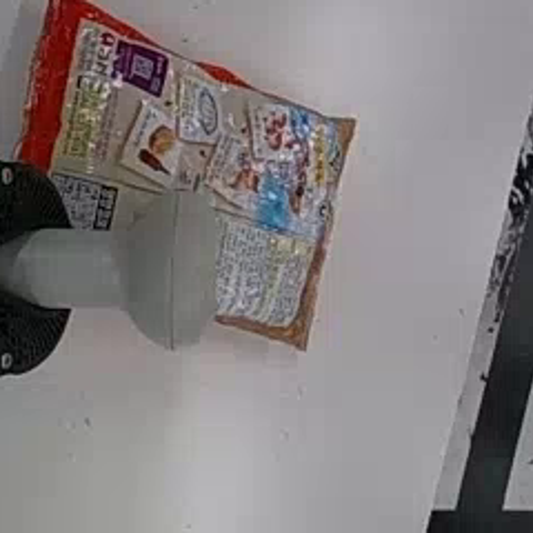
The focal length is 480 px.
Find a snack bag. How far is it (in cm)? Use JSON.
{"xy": [152, 125], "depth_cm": 26.4}
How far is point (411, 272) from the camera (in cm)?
44.1
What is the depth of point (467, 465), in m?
1.816
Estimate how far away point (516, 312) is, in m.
1.883
